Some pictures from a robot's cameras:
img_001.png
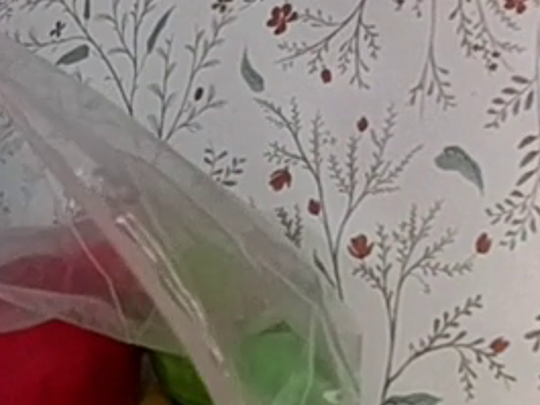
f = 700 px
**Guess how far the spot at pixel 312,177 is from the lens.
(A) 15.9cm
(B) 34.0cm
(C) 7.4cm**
(B)

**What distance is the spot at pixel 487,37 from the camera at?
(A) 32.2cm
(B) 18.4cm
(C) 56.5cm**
(A)

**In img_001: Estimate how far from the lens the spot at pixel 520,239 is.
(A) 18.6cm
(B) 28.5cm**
(B)

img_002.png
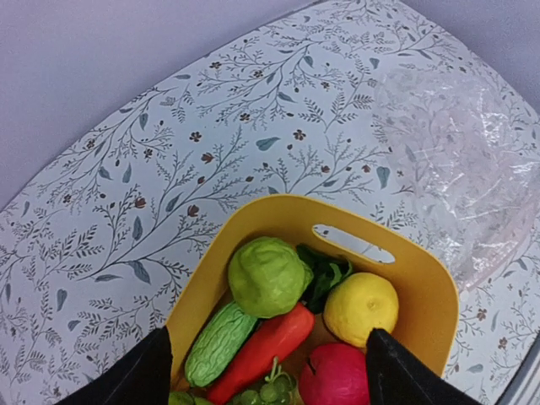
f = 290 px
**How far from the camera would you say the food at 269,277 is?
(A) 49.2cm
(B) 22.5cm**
(B)

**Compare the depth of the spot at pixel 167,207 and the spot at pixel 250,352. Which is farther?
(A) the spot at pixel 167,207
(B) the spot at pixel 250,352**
(A)

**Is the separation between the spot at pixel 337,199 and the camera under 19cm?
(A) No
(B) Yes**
(A)

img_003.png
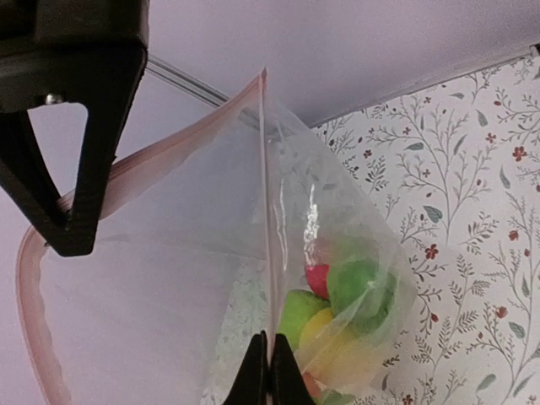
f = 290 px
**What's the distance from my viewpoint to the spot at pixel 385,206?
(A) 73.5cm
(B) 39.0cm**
(B)

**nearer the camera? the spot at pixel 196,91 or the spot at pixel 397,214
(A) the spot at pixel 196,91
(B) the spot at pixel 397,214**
(B)

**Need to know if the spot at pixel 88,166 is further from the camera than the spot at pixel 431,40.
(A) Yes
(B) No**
(B)

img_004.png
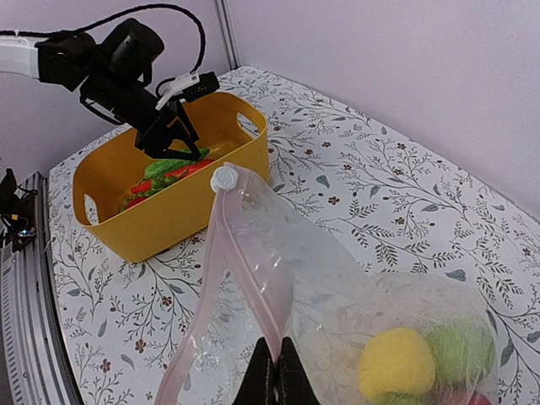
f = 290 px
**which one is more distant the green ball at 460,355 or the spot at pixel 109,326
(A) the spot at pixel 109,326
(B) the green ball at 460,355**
(A)

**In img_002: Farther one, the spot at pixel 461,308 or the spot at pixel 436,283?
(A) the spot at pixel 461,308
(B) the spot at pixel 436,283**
(A)

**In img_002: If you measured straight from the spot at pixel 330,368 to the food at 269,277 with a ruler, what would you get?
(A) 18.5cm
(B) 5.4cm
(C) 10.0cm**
(C)

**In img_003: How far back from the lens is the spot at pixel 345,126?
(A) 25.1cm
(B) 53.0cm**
(B)

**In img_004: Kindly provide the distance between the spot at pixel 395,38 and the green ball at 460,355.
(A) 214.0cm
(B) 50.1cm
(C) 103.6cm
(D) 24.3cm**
(B)

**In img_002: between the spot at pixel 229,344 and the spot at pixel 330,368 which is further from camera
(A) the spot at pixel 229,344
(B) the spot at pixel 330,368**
(A)

